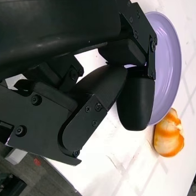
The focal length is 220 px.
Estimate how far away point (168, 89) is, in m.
0.479
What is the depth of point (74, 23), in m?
0.077
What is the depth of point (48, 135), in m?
0.090
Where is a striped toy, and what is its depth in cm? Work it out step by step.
Position in the image: (168, 135)
Endpoints: (168, 112), (168, 157)
Size in pixels = 157 − 112 = 45 px
Real size ≈ 9.7 cm
Distance from the camera = focal length × real size / size in pixels = 220 × 9.7 / 45 = 47.4 cm
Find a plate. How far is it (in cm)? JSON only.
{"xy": [168, 67], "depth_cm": 47.6}
